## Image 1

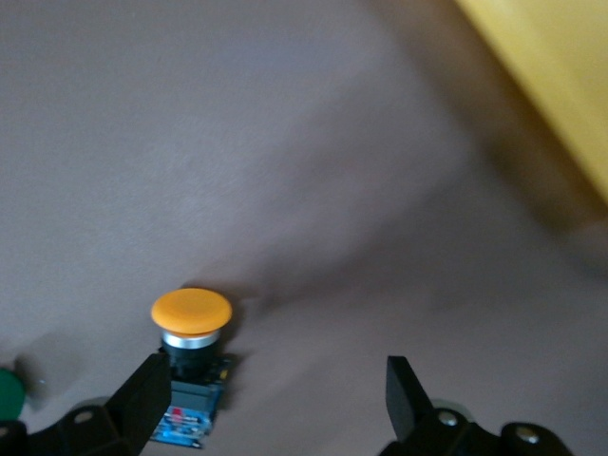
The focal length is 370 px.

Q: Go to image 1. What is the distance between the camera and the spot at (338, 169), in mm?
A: 195
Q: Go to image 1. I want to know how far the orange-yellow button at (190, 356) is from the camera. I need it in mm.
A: 188
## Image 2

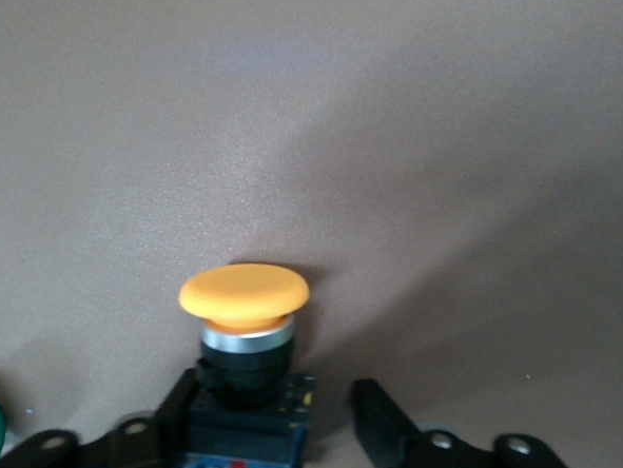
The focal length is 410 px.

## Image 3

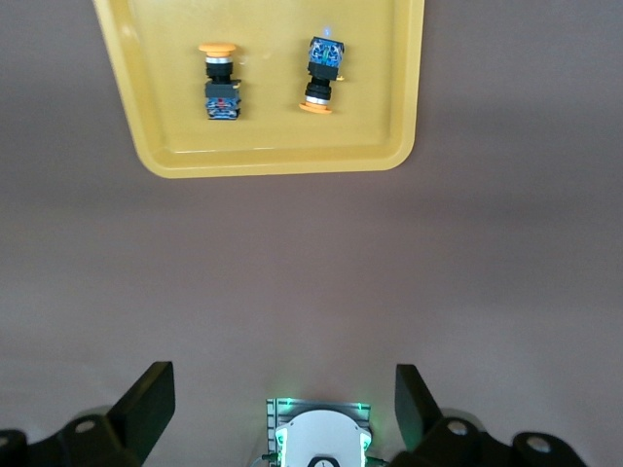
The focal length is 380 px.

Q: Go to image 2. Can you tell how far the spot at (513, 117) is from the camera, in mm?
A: 130
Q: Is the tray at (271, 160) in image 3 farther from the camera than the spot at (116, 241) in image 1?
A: yep
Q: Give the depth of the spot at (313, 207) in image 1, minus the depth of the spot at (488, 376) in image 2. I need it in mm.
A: 58
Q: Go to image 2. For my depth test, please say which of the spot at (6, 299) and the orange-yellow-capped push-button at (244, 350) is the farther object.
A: spot at (6, 299)
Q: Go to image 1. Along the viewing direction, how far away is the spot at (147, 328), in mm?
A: 216
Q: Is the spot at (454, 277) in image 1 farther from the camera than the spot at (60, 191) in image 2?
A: yep
